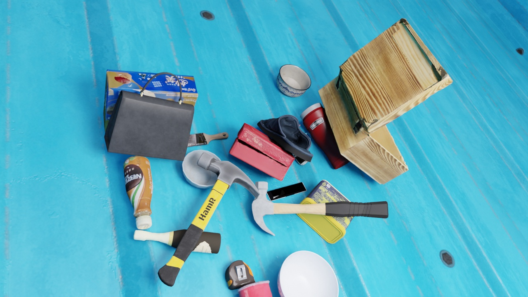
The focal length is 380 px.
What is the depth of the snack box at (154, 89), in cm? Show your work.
Edges: (104, 98), (197, 98)
Actual span across the view: about 22.8 cm
Span in pixels = 197 - 104 = 93 px
Distance = focal length * actual span / span in pixels = 380 * 22.8 / 93 = 93.2 cm
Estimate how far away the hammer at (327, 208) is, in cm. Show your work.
Edges: (257, 197), (387, 218)
Actual span across the view: about 32.3 cm
Span in pixels = sqrt((387 - 257)^2 + (218 - 197)^2) = 132 px
Distance = focal length * actual span / span in pixels = 380 * 32.3 / 132 = 93.0 cm
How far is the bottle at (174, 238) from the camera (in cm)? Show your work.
Edges: (134, 234), (220, 243)
Actual span across the view: about 19.0 cm
Span in pixels = sqrt((220 - 134)^2 + (243 - 234)^2) = 86 px
Distance = focal length * actual span / span in pixels = 380 * 19.0 / 86 = 84.0 cm
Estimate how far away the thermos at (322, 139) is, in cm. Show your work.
Edges: (309, 106), (338, 168)
Actual span across the view: about 21.2 cm
Span in pixels = sqrt((338 - 309)^2 + (168 - 106)^2) = 68 px
Distance = focal length * actual span / span in pixels = 380 * 21.2 / 68 = 118.5 cm
